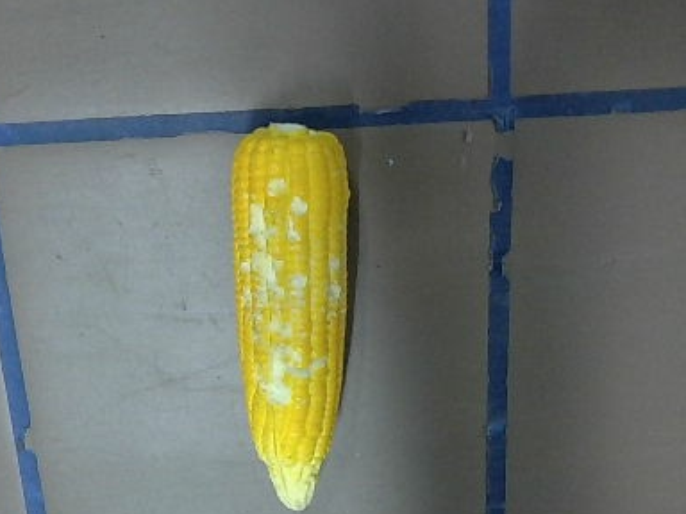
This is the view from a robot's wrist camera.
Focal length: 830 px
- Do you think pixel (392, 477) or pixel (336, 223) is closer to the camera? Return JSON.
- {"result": "pixel (336, 223)"}
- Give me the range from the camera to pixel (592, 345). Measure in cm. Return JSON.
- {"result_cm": 40.8}
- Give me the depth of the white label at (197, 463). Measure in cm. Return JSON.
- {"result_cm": null}
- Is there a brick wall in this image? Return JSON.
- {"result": false}
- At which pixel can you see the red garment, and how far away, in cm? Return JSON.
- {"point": null, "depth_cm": null}
